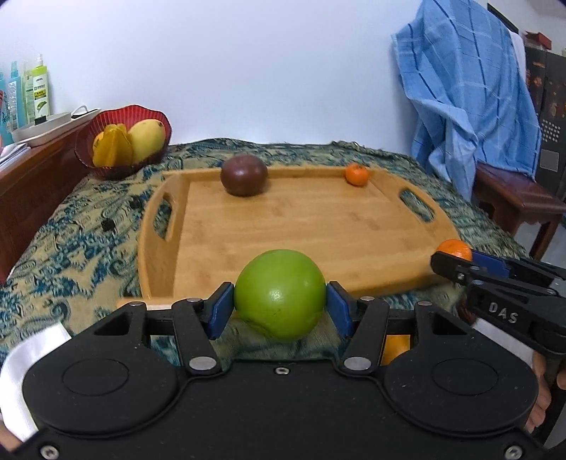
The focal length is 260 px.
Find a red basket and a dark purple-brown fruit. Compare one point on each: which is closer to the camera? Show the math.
Red basket: at (147, 113), depth: about 52.2 cm
Dark purple-brown fruit: at (244, 175), depth: about 33.7 cm
Depths: 33.7 < 52.2
Answer: dark purple-brown fruit
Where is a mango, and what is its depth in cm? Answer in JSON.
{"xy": [149, 138], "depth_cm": 43.2}
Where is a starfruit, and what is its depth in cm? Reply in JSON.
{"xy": [111, 145], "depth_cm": 37.9}
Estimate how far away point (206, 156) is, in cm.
50.8
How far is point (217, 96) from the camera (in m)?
0.642
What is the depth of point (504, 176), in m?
0.606
